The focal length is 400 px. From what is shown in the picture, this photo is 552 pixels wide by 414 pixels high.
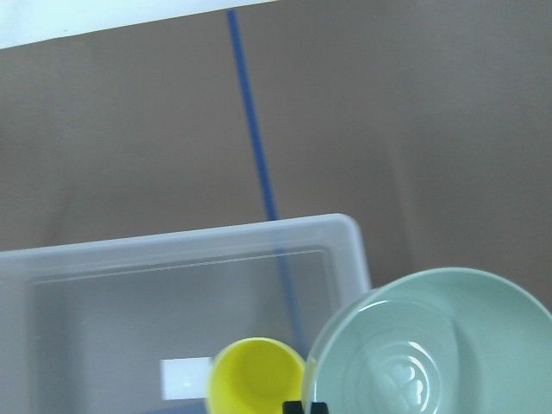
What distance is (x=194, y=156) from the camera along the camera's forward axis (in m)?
0.397

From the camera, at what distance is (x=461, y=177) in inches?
14.80

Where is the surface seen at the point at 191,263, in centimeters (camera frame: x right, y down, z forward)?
(-8.1, 5.1, 38.0)

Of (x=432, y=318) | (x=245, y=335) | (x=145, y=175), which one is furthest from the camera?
(x=145, y=175)

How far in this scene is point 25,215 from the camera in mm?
400

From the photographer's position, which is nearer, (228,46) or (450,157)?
(450,157)

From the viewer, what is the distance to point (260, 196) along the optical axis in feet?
1.267

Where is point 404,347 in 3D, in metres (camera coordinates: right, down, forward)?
(0.068, 0.073, 0.212)

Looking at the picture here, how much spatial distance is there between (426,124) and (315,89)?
113mm

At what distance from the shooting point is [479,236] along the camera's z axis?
36.6 cm

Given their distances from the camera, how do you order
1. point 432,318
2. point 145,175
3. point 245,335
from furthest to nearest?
point 145,175, point 245,335, point 432,318

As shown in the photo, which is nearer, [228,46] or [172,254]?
[172,254]

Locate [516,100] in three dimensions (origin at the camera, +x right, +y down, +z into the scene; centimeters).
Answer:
(23.0, -10.5, 38.4)

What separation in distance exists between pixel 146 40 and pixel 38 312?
293 millimetres

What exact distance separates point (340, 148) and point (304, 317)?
16.3 cm

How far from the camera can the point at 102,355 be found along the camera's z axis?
369 millimetres

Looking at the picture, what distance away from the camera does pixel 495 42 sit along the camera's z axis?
0.395 m

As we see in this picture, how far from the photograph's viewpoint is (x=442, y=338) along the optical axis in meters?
0.211

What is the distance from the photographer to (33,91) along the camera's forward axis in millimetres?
422

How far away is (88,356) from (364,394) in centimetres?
27.5

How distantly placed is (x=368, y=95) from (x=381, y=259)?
160mm

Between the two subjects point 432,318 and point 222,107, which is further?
point 222,107

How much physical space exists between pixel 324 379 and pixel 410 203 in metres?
0.221
